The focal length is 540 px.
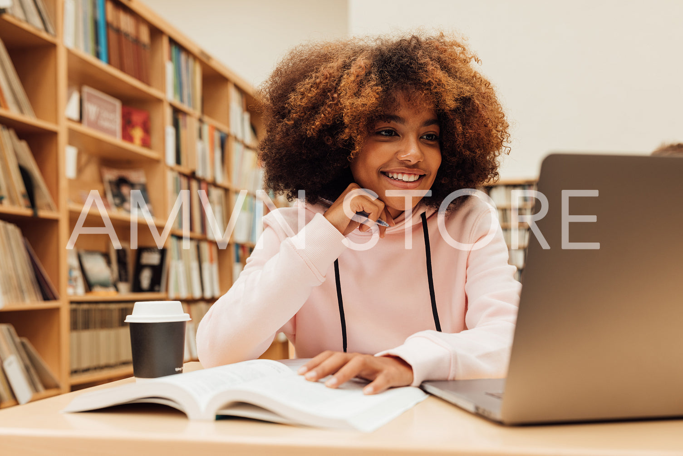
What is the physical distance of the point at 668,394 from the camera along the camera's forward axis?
476mm

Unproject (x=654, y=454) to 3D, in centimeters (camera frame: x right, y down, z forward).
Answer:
(21, 15, 37)

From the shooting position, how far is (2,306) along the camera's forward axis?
2010mm

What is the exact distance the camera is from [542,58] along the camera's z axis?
491 centimetres

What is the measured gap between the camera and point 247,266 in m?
1.15

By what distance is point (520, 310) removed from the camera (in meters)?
0.41

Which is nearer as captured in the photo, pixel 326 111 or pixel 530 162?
pixel 326 111

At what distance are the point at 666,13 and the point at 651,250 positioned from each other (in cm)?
528

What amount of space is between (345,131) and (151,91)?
2.21 meters

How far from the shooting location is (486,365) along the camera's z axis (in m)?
0.74

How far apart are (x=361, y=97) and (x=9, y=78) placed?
1759mm

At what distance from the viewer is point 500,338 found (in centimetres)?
81

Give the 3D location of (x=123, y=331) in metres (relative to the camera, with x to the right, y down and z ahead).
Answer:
(-1.12, 0.54, 2.80)

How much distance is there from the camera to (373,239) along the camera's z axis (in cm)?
122

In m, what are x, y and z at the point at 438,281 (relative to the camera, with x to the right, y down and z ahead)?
(0.22, 0.12, 1.21)

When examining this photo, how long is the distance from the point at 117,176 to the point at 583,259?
3025 millimetres

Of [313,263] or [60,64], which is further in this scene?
[60,64]

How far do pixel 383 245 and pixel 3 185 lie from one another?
1.64m

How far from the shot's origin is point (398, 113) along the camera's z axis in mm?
1167

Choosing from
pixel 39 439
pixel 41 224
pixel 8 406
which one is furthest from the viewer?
pixel 41 224

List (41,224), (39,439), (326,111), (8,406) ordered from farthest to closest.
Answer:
(41,224) → (8,406) → (326,111) → (39,439)

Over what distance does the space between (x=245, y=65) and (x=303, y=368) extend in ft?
16.1
